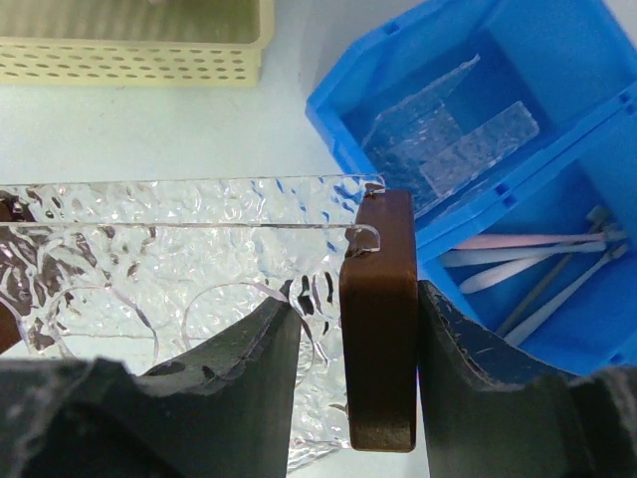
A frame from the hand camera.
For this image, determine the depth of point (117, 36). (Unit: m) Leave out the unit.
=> 0.397
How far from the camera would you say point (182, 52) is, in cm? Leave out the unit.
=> 32.9
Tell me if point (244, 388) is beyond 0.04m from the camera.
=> yep
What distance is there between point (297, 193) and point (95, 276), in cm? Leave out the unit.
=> 7.6
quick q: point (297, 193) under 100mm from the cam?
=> nope
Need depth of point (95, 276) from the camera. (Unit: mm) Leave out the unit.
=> 141
